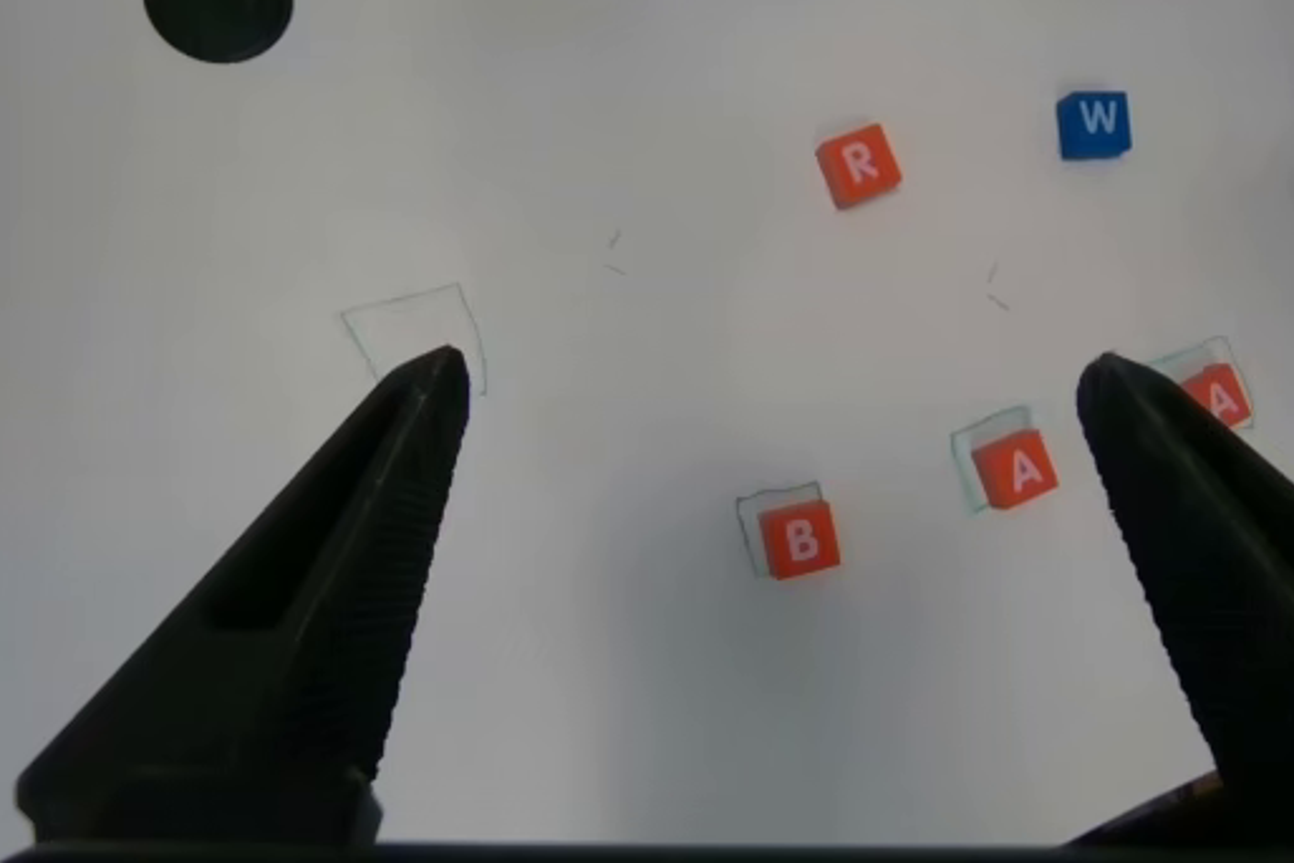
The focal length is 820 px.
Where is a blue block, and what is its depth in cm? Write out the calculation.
Pixel: (1090, 114)
Edge pixels: (1060, 127), (1128, 127)
Size in the image = 1128 - 1060 = 68 px
Physical size ≈ 3.3 cm
Distance = focal length · physical size / size in the image = 820 · 3.3 / 68 = 39.8 cm
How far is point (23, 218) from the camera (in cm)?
32.7
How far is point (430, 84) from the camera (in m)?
0.357
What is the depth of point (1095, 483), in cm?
40.3
